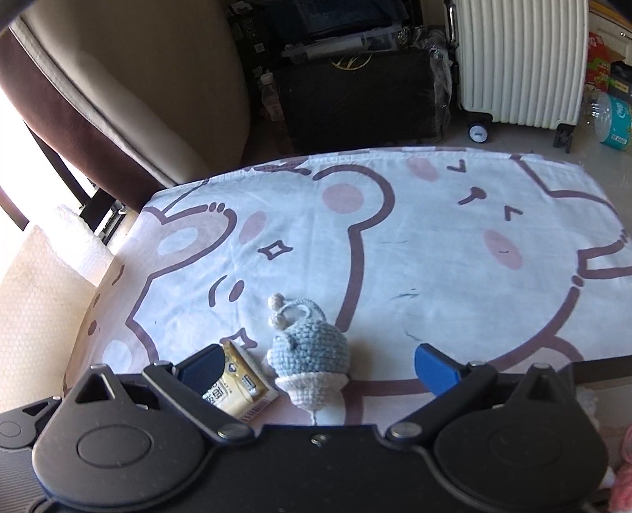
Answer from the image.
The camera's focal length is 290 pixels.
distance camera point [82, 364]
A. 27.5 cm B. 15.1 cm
A

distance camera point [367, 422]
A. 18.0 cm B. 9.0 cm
A

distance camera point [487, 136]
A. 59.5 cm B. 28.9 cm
A

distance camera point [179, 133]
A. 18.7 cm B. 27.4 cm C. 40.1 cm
C

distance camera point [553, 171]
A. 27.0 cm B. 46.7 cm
A

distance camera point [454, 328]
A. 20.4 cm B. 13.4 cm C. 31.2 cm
A

